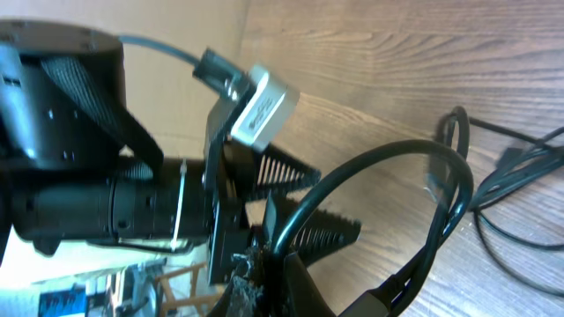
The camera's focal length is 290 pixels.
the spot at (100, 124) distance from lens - 13.8 centimetres
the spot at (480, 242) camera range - 31.5 centimetres
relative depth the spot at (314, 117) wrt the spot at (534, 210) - 27.0 centimetres
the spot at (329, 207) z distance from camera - 50.4 centimetres
